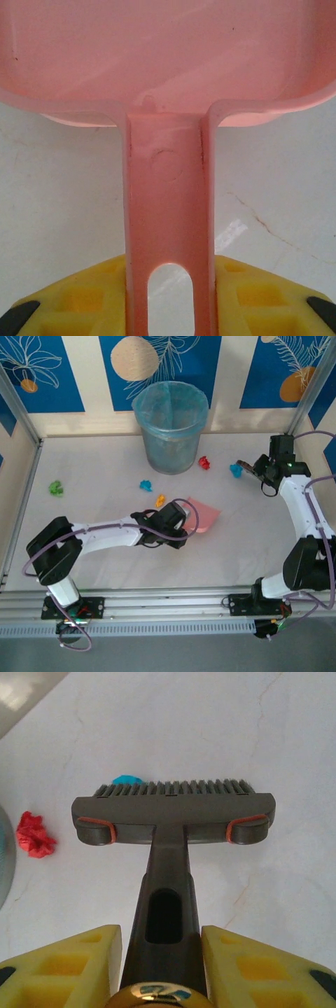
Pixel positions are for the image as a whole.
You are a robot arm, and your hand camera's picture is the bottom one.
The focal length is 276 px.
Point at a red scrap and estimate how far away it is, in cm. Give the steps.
Position in the image: (34, 834)
Endpoints: (19, 845), (45, 828)
Size in the image = √((45 - 19)² + (845 - 828)²) = 31 px
Real size ≈ 3.8 cm
Distance = focal length × real size / size in the image = 276 × 3.8 / 31 = 33.8 cm
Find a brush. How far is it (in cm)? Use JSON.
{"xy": [172, 812], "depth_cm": 17.0}
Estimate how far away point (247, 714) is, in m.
0.29
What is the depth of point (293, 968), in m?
0.06
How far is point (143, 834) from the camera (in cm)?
16.7
